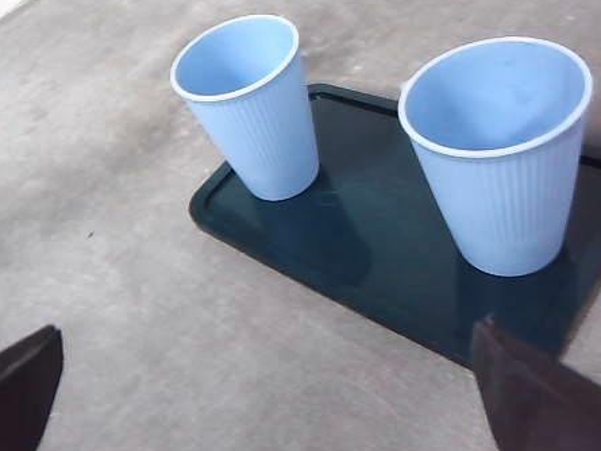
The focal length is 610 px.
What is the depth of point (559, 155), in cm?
26.7
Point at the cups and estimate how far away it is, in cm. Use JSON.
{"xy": [247, 104], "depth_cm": 35.7}
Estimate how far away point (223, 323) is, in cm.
38.3
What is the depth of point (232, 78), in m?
0.420
